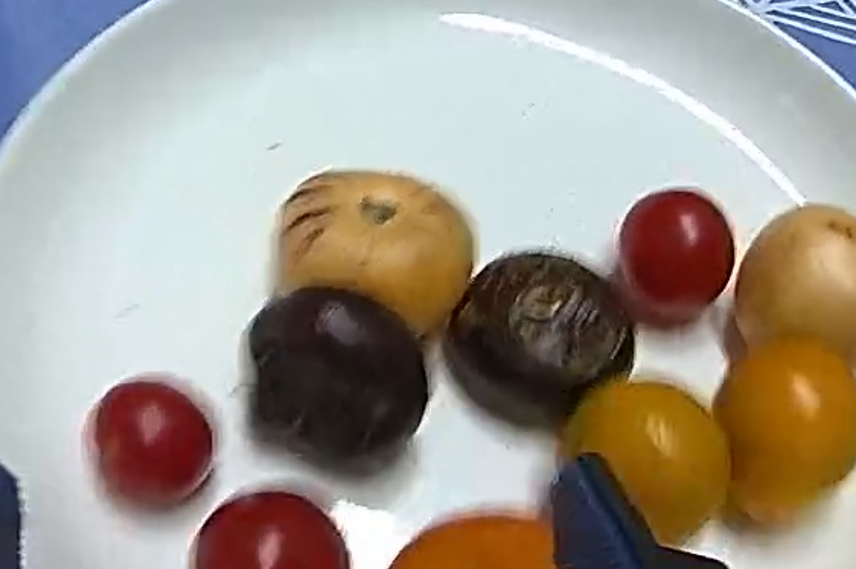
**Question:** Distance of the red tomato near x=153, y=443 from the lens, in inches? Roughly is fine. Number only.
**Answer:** 7

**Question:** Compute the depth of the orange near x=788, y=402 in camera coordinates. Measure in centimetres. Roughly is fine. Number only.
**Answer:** 18

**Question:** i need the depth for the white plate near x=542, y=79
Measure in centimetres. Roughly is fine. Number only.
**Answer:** 28

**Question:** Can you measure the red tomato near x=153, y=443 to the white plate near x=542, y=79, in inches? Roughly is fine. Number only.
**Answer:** 7

